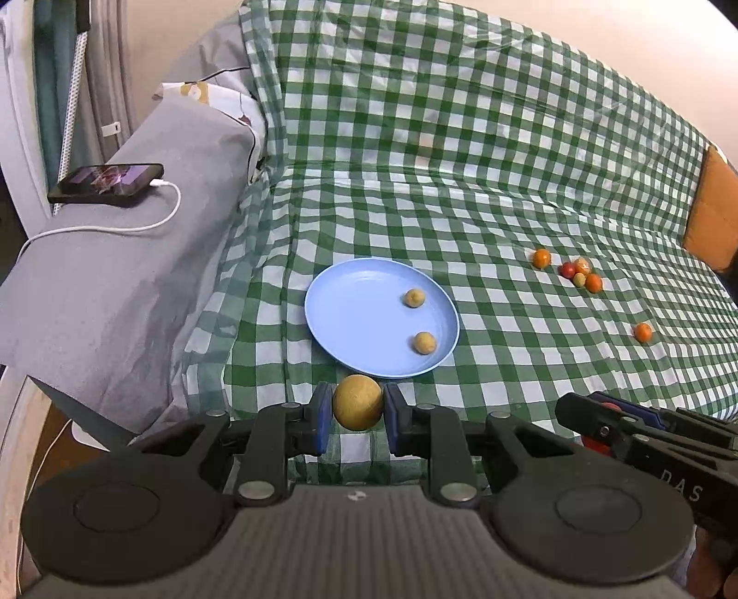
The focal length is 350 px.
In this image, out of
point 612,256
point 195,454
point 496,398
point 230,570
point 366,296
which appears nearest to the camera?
point 230,570

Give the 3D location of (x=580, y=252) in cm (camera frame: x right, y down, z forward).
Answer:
(48.3, -12.1, 63.2)

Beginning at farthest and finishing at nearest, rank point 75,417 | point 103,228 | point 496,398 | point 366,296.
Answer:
point 366,296 → point 496,398 → point 103,228 → point 75,417

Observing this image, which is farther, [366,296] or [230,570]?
[366,296]

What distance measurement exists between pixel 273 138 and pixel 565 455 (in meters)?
0.692

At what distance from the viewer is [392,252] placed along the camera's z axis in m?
0.550

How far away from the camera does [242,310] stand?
39.2 cm

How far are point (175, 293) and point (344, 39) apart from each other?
0.601m

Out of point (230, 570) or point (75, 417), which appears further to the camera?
point (75, 417)

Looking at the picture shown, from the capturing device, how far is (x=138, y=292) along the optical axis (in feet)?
0.886

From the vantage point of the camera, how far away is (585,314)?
0.510 metres

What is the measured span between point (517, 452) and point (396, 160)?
0.749 metres

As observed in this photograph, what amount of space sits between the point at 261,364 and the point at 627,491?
365 mm

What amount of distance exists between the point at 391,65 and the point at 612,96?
0.603m

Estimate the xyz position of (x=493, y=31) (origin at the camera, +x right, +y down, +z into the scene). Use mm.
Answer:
(297, -614, 533)

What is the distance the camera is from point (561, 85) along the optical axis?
59.3 centimetres

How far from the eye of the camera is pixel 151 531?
4.1 cm

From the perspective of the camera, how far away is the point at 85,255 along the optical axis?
24.2cm

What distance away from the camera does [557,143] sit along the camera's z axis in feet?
2.232

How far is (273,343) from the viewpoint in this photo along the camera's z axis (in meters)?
0.392

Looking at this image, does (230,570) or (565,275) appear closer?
(230,570)

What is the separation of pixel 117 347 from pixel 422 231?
50.3 centimetres

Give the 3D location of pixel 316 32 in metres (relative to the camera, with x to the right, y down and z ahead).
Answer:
(-0.088, -0.564, 0.531)
